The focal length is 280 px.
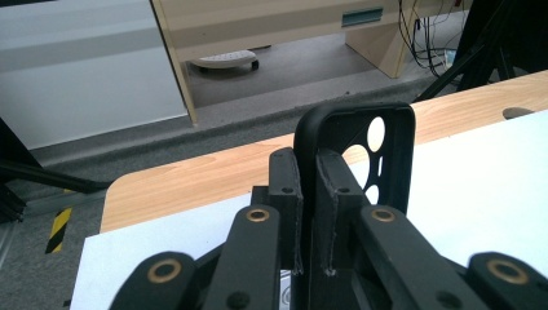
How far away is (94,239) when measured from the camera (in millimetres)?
262

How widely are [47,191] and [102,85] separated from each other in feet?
1.657

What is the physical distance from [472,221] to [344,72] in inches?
61.81

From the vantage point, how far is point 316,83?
5.360 feet

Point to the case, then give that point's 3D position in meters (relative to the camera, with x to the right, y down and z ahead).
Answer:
(403, 155), at (0.065, 0.000, 0.142)

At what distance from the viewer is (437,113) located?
0.402 metres

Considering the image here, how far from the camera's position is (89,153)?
1.304 meters

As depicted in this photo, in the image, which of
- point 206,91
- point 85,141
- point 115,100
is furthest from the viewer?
point 206,91

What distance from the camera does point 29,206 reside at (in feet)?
3.694

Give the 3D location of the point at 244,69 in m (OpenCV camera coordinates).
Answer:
(-0.192, -0.552, 1.805)

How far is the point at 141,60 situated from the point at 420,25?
4.486ft

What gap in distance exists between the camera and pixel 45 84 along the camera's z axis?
42.64 inches

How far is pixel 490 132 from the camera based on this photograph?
33.6 centimetres

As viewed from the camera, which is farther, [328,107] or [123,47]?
[123,47]

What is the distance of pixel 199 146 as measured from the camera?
1.306 m

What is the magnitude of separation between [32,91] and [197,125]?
65.1 centimetres

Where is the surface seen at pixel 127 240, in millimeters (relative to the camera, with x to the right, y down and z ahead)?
(-137, 80, 258)

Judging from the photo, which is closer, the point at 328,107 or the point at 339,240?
the point at 339,240
